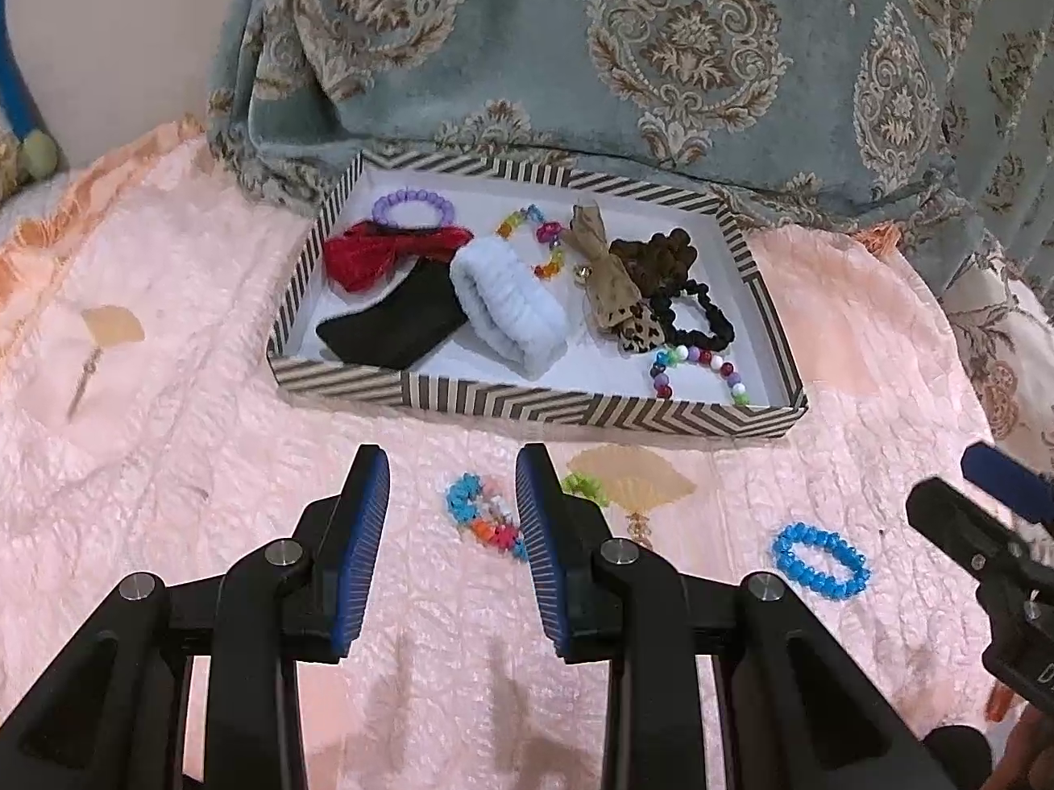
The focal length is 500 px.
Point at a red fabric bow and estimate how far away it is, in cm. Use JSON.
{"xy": [386, 258], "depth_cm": 34.0}
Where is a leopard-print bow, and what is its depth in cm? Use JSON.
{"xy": [616, 291], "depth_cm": 32.2}
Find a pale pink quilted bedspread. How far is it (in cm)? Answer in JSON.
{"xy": [132, 436], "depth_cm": 25.3}
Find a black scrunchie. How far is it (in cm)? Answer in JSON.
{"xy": [692, 311], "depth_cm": 34.4}
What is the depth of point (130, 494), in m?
0.220
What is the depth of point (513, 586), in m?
0.212
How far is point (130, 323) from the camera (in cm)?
31.6
